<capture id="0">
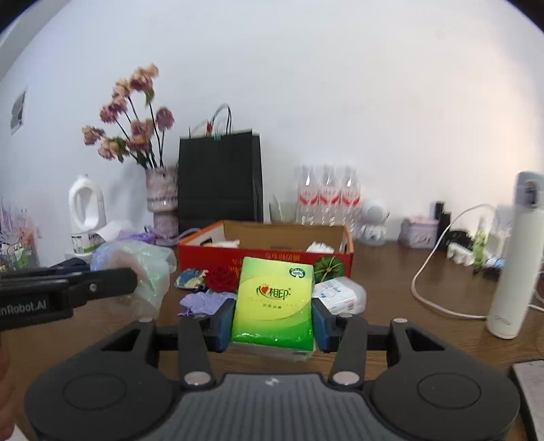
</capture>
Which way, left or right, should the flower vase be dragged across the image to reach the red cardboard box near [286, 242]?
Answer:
Right.
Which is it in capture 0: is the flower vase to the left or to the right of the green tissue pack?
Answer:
Left.
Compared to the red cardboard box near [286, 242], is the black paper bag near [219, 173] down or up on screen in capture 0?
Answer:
Up.
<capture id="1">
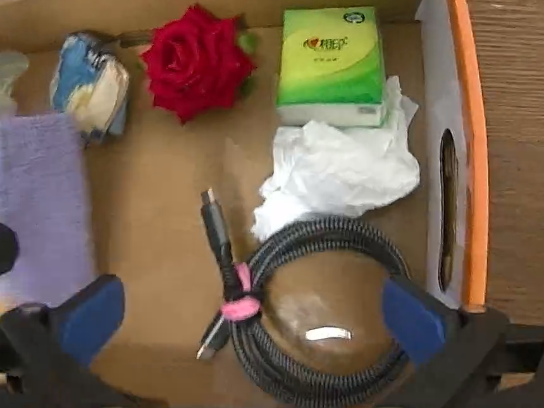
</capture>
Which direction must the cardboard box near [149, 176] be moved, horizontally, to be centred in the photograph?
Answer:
Right.
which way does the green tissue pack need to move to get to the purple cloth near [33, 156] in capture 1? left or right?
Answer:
Left.
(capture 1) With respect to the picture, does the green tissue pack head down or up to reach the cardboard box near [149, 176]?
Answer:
Down.
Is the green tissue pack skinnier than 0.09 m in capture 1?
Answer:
Yes.
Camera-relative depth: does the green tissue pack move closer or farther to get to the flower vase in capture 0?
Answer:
Farther.
